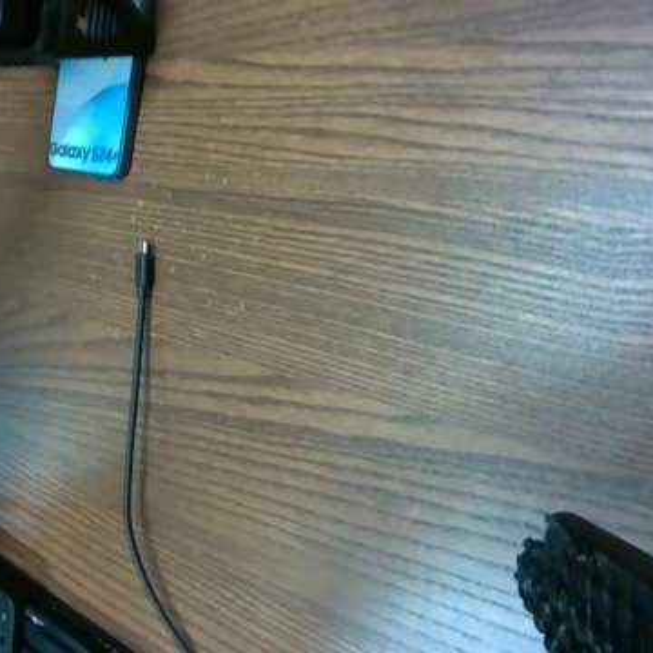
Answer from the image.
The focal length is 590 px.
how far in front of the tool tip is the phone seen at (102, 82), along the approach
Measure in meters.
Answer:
Around 0.323 m to go.
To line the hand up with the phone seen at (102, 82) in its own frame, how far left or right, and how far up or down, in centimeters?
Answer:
Shift 9.8 cm to the left and 5.6 cm up.
